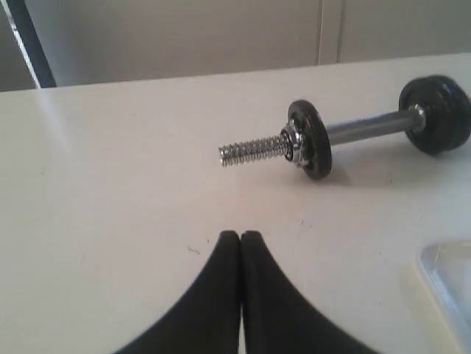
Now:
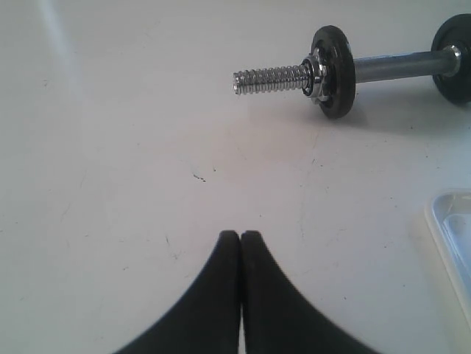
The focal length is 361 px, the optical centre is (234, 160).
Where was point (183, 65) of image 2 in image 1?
[173, 143]
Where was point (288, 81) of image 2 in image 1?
[269, 150]
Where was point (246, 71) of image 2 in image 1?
[229, 145]
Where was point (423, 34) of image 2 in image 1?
[392, 93]
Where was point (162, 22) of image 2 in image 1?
[152, 106]
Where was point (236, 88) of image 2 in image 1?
[222, 161]
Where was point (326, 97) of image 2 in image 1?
[306, 162]
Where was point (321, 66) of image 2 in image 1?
[297, 134]
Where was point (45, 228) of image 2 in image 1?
[44, 318]
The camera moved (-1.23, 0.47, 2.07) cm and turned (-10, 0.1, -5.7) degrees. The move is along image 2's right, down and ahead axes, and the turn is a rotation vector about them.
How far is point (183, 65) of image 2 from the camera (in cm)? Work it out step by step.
Match in image 1: (173, 143)
Lens distortion: small
Without the rotation = (173, 143) rotated by (10, -0.1, 5.7) degrees = (176, 73)
Disparity in y = 73 - 65 = 8 px, too small to triangulate
Depth ~ 48.1 cm
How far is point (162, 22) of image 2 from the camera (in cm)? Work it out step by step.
Match in image 1: (152, 106)
Lens distortion: small
Without the rotation = (152, 106) rotated by (10, -0.1, 5.7) degrees = (157, 31)
Disparity in y = 31 - 22 = 9 px, too small to triangulate
Depth ~ 58.3 cm
